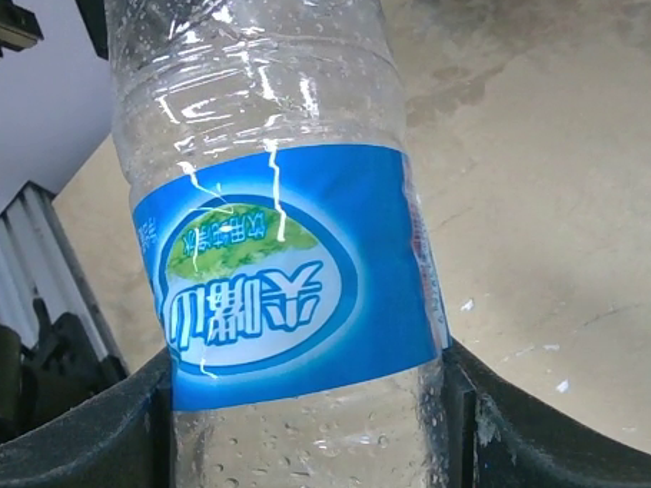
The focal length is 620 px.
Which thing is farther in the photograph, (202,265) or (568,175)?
(568,175)

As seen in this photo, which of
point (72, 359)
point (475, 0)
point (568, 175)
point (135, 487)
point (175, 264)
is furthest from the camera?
point (72, 359)

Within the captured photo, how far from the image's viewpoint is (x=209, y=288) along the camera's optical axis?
0.336 ft

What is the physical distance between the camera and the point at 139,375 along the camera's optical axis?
0.111 metres

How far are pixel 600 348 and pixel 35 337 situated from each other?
1.564ft

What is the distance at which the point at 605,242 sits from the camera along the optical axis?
1.109ft

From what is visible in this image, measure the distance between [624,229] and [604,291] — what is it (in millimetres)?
36

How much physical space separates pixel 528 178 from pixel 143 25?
11.88 inches

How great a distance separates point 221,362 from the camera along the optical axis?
0.332 ft

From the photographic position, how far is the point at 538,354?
0.334 meters

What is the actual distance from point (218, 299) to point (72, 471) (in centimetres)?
4.0

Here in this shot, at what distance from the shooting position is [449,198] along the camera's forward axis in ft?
1.310

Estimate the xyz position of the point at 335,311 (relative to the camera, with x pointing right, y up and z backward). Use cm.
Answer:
(0.2, -1.1, -10.1)

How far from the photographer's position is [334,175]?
0.104 metres

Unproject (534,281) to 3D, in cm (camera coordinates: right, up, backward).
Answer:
(11.9, -2.1, -35.0)

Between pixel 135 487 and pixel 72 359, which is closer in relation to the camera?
pixel 135 487

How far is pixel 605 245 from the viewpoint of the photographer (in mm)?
337

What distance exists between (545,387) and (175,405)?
0.868 ft

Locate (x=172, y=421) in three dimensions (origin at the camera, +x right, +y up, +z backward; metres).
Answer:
(-0.027, -0.031, -0.106)

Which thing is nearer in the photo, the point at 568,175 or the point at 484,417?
the point at 484,417

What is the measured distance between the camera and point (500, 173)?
387 millimetres

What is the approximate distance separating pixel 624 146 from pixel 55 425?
34.9 cm

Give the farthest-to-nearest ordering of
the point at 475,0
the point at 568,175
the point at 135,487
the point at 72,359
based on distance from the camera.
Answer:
the point at 72,359 → the point at 475,0 → the point at 568,175 → the point at 135,487
